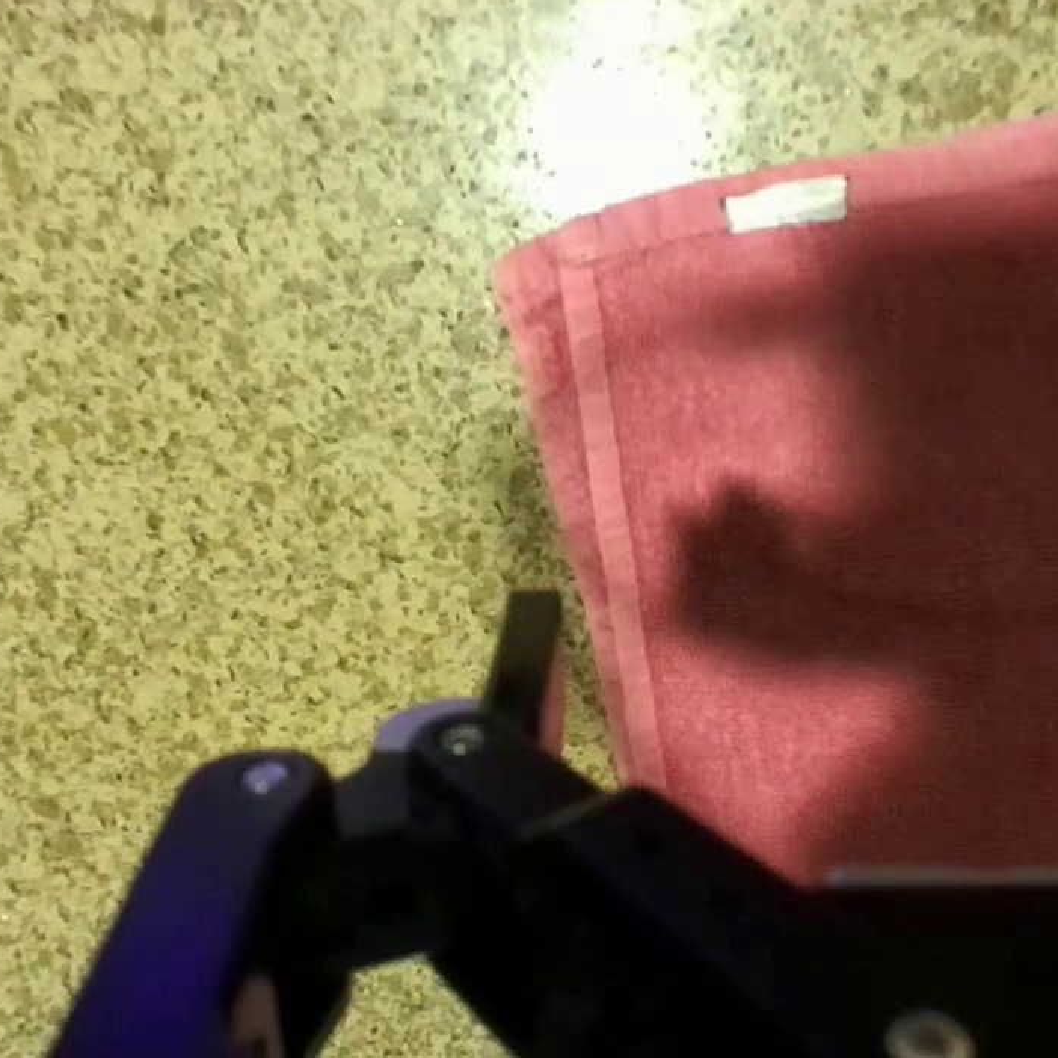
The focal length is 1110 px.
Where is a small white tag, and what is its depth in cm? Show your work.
Location: (811, 199)
Endpoints: (725, 212), (845, 196)
Span in pixels = √((845 - 725)² + (212 - 196)²) = 121 px
Real span ≈ 2.9 cm
Distance from the camera = focal length × real span / span in pixels = 1110 × 2.9 / 121 = 26.6 cm
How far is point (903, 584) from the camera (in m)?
0.293
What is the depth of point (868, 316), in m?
0.276
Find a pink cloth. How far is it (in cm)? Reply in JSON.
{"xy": [838, 418], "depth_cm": 28.6}
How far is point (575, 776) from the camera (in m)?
0.109
